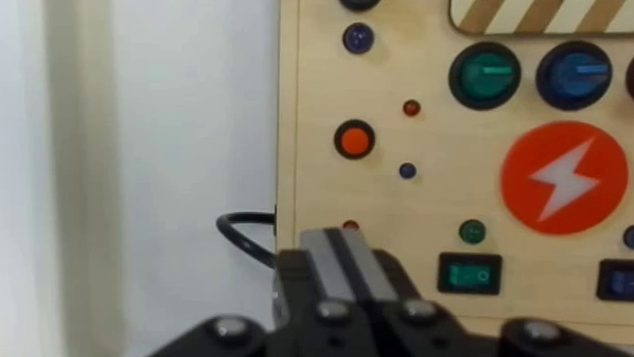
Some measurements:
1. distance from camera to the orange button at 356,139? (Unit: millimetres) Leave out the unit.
257
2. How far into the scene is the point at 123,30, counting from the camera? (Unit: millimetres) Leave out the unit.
291
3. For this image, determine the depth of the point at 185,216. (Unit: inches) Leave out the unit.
12.0
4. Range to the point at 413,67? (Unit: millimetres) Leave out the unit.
257
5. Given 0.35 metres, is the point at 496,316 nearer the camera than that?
Yes.
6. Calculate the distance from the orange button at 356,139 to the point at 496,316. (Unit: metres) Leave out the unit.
0.083
